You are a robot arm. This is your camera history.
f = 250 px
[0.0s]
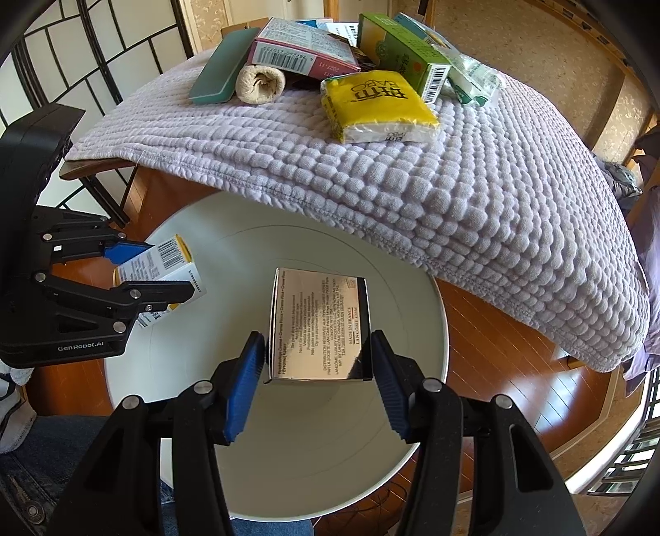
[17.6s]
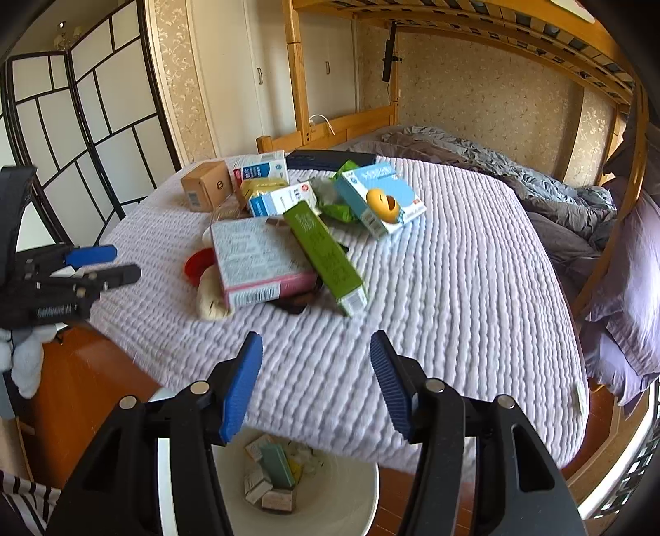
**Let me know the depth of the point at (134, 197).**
The camera depth at the point at (134, 197) is 1388 millimeters.

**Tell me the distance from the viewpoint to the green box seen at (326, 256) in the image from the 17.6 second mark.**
The green box seen at (326, 256) in the image from the 17.6 second mark lies at roughly 185 millimeters from the camera.

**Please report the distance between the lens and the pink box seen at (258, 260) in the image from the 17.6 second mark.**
Seen from the camera, the pink box seen at (258, 260) in the image from the 17.6 second mark lies at a depth of 198 millimeters.

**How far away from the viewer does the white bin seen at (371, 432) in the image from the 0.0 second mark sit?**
The photo places the white bin seen at (371, 432) in the image from the 0.0 second mark at a depth of 174 millimeters.

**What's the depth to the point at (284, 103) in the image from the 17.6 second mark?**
The point at (284, 103) in the image from the 17.6 second mark has a depth from the camera of 1552 millimeters.

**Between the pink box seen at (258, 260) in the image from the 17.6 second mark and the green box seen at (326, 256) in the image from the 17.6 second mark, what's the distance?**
Going straight from the pink box seen at (258, 260) in the image from the 17.6 second mark to the green box seen at (326, 256) in the image from the 17.6 second mark covers 55 millimeters.

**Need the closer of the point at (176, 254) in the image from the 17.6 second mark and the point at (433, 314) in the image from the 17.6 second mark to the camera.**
Of the point at (176, 254) in the image from the 17.6 second mark and the point at (433, 314) in the image from the 17.6 second mark, the camera is closer to the point at (433, 314) in the image from the 17.6 second mark.

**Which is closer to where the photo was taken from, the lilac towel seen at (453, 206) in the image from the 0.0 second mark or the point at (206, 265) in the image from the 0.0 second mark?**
Comparing the lilac towel seen at (453, 206) in the image from the 0.0 second mark with the point at (206, 265) in the image from the 0.0 second mark, the nearer to the camera is the lilac towel seen at (453, 206) in the image from the 0.0 second mark.

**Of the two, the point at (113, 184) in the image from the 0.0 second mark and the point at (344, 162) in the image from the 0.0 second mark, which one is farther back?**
Depth comparison of the point at (113, 184) in the image from the 0.0 second mark and the point at (344, 162) in the image from the 0.0 second mark: the farther is the point at (113, 184) in the image from the 0.0 second mark.

